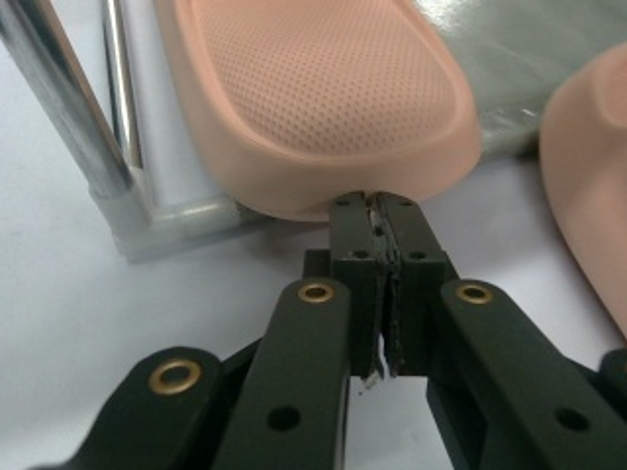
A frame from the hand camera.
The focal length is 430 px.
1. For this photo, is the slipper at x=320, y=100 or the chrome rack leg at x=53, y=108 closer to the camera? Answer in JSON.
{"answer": "chrome rack leg"}
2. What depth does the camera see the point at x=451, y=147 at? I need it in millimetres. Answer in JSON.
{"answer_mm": 116}
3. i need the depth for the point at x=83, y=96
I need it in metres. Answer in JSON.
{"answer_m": 0.088}
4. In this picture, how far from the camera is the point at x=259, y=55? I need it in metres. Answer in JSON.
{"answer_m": 0.125}
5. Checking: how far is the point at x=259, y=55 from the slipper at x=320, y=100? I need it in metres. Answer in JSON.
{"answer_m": 0.027}
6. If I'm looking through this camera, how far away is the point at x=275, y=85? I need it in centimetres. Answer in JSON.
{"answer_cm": 11.5}
